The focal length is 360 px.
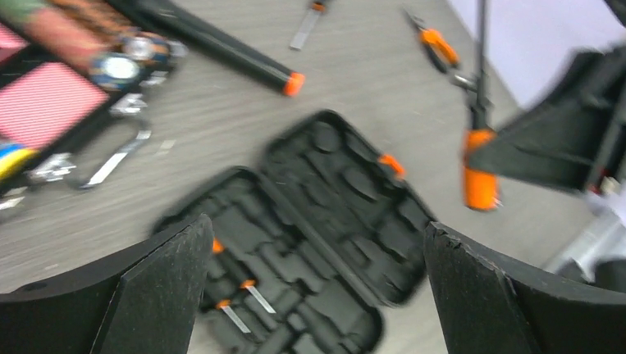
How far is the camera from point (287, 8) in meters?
0.578

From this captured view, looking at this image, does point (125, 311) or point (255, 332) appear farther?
point (255, 332)

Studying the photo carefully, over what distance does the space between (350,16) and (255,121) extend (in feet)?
0.992

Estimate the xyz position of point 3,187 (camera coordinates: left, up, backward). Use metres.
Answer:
(0.261, -0.009, -0.305)

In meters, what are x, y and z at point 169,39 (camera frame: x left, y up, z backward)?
(0.171, 0.164, -0.430)

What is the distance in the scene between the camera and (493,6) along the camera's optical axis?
0.741 m

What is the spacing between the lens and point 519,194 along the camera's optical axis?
60.8 centimetres

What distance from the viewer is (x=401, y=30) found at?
2.199 ft

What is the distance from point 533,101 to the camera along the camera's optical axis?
2.386 ft

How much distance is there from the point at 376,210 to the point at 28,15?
44.3cm

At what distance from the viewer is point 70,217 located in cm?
34.8

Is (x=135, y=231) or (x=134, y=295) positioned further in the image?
(x=135, y=231)

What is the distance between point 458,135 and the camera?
0.610m

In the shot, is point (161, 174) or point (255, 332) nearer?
point (255, 332)

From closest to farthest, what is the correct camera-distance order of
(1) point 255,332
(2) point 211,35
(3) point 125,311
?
1. (3) point 125,311
2. (1) point 255,332
3. (2) point 211,35

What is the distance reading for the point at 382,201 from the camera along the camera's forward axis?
47.8 cm

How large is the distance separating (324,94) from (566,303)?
0.495 m

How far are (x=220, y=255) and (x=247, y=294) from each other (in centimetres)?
4.8

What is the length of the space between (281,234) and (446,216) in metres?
0.267

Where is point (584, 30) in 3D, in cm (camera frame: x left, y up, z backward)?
(-49.5, 26.7, -62.6)

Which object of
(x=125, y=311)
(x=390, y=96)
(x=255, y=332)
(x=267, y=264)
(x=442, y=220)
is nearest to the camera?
(x=125, y=311)

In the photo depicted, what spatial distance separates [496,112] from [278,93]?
1.467 ft

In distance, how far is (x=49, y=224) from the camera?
34.0 cm
